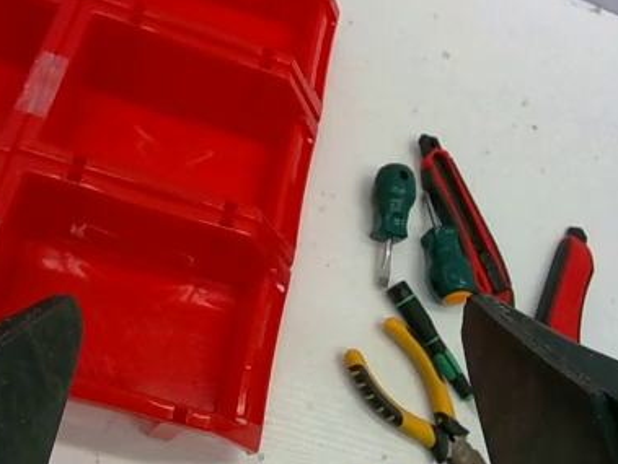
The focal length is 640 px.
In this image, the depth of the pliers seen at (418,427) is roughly 422 mm.
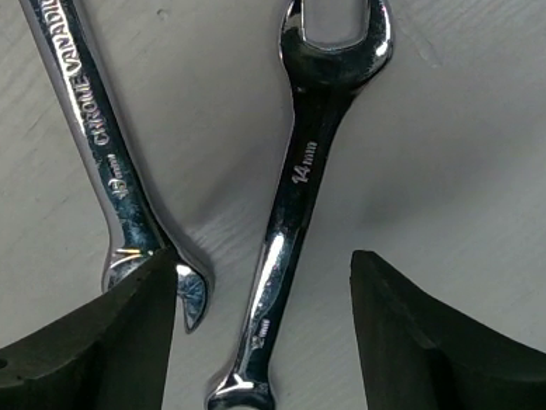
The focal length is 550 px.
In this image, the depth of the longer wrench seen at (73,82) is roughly 142 mm.
